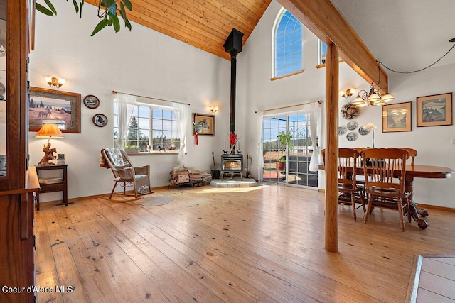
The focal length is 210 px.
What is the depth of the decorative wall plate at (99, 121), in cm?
434.8
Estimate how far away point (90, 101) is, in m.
4.230
